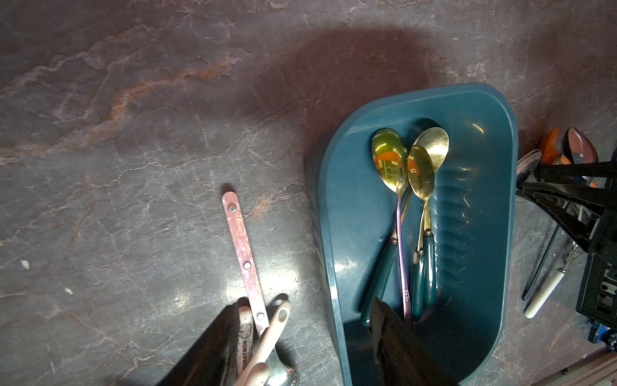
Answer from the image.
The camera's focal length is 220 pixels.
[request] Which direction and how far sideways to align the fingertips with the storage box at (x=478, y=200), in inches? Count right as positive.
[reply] 6.3
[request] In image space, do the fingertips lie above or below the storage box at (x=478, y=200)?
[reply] below
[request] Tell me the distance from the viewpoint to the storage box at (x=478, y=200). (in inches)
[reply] 7.9
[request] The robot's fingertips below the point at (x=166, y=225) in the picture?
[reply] yes
